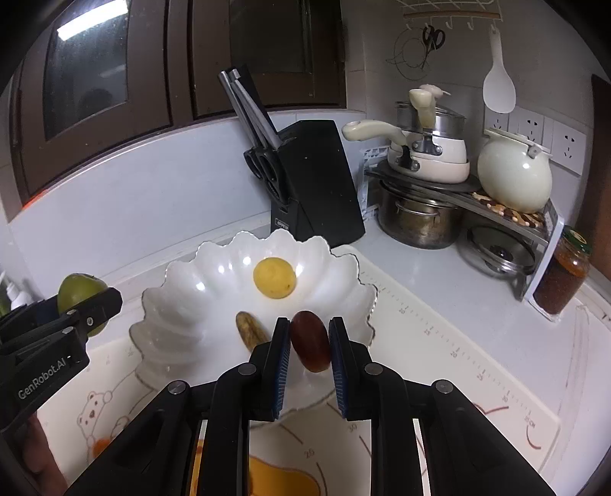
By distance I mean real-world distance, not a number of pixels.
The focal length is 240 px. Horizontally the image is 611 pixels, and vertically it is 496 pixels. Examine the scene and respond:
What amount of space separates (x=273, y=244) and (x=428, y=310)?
250mm

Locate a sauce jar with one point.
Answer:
[561,281]

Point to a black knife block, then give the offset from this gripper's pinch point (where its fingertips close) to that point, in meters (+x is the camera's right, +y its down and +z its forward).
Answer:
(313, 179), offset (0.006, -0.156, 0.198)

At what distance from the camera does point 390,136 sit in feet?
1.021

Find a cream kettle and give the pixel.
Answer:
(514, 176)

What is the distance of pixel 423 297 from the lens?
1.082ft

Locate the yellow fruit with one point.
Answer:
[274,282]

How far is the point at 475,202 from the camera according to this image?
0.312 meters

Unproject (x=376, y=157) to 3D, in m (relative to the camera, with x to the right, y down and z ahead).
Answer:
(0.145, -0.223, 0.454)

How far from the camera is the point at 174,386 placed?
0.204 feet

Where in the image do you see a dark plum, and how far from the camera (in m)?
(310, 340), 0.113 m

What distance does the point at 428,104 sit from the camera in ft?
0.682

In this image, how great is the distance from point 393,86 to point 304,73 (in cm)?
21.8

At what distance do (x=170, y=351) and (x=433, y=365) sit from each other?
316 millimetres

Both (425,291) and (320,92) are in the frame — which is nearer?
(425,291)

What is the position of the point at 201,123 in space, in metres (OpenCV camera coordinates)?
(-0.194, -0.252, 0.342)

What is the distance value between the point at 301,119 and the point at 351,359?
44.0 cm

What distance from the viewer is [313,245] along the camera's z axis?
1.103 feet

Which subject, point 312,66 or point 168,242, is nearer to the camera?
point 168,242

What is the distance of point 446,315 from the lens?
0.294 meters

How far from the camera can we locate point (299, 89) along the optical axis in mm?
416

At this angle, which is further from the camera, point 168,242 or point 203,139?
point 168,242
